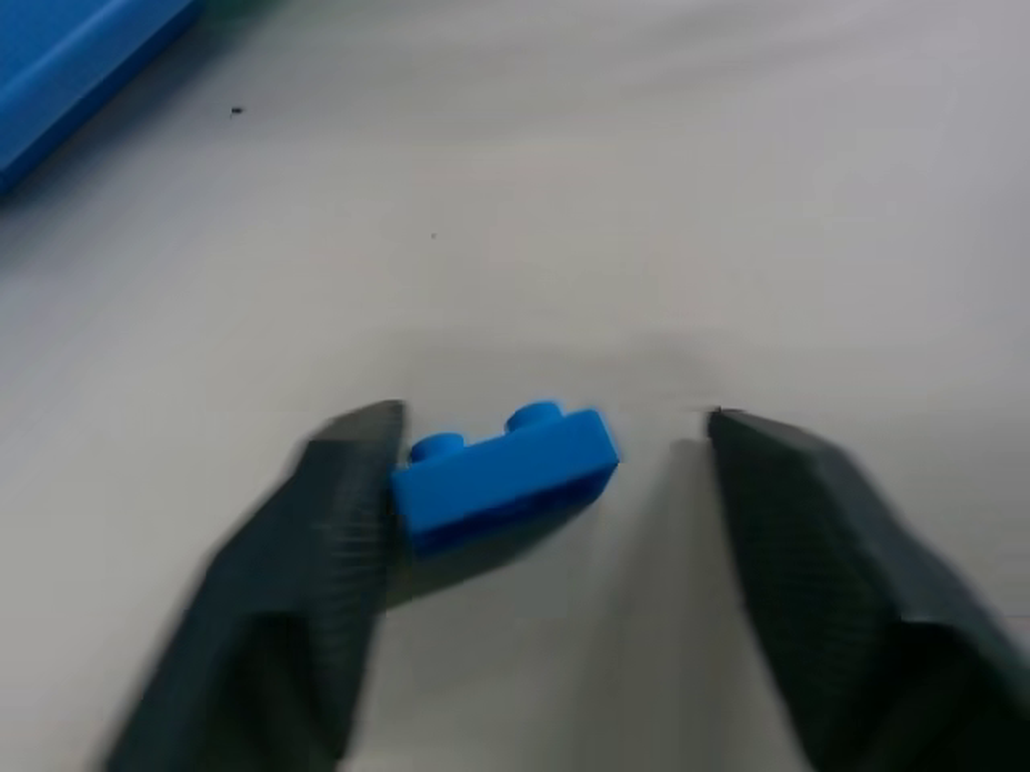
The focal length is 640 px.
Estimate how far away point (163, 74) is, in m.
0.155
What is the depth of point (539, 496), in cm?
8.9
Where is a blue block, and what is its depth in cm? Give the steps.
Position in the image: (552, 462)
Opposite edges: (398, 506), (610, 438)
Span in pixels = √((610 − 398)² + (506 − 438)²) = 223 px
True span ≈ 3.0 cm
Distance = focal length × true span ÷ span in pixels = 640 × 3.0 ÷ 223 = 8.6 cm
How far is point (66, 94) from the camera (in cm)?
11.2
